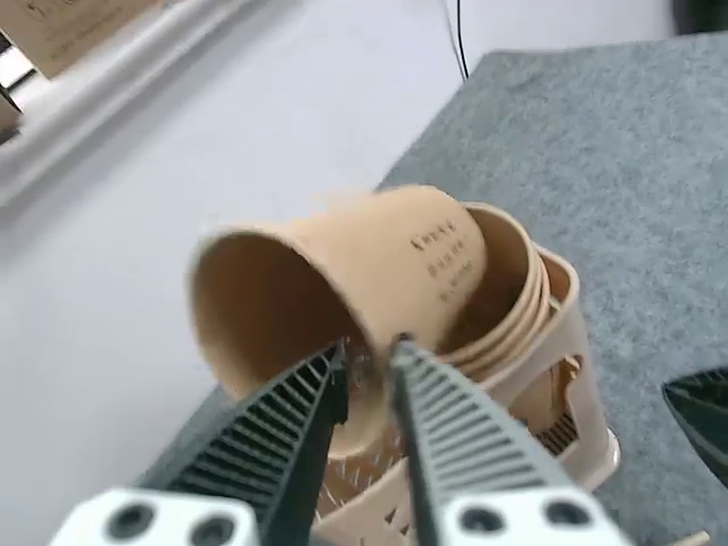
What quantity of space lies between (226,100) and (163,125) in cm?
6.2

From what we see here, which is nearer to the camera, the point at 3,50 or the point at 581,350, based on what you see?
the point at 581,350

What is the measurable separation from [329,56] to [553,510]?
50.0cm

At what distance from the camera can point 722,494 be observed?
26.0 cm

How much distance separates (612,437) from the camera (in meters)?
0.297

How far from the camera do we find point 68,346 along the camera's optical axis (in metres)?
0.393

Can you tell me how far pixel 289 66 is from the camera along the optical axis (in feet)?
1.568

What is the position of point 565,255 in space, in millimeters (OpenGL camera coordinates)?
(159, 13, -404)

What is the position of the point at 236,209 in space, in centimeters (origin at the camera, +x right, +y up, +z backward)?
(-11.6, 5.8, -47.2)

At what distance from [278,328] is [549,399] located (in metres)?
0.128

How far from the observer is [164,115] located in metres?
0.409

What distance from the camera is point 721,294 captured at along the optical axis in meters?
0.327

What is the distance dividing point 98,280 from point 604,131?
17.92 inches

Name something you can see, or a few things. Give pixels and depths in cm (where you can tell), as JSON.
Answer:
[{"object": "brown paper cup", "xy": [375, 267]}, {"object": "basket", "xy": [564, 375], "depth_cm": 22.8}]

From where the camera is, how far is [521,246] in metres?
0.204

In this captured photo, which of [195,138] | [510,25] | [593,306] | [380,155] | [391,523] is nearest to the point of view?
[391,523]

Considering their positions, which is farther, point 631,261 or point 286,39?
point 286,39

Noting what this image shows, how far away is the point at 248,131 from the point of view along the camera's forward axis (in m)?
0.464
